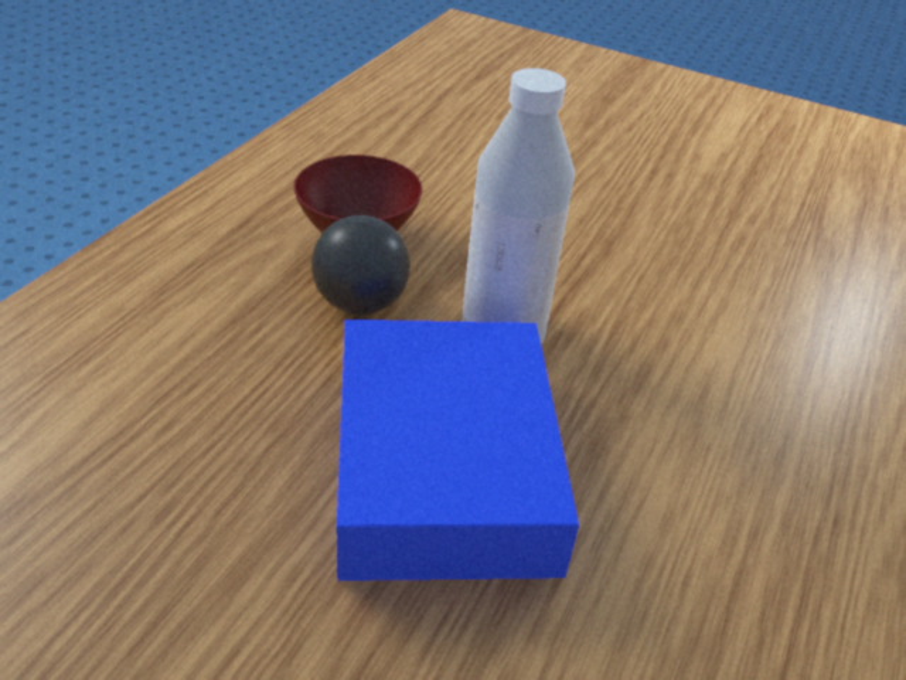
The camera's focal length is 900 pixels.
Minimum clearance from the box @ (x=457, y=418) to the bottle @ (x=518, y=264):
1.8 centimetres
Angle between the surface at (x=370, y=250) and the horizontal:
38°
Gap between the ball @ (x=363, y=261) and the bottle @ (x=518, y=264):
3.8 centimetres
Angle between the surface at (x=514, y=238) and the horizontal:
90°
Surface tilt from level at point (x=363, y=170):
66°
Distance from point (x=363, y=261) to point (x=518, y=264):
10.0 centimetres
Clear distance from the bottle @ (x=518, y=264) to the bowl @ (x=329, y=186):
7.0 centimetres
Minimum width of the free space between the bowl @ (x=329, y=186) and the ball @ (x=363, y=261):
0.5 centimetres
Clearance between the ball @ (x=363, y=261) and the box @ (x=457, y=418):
3.8 centimetres
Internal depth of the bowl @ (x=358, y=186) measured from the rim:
4.2 centimetres
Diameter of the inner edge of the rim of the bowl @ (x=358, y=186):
9.0 centimetres
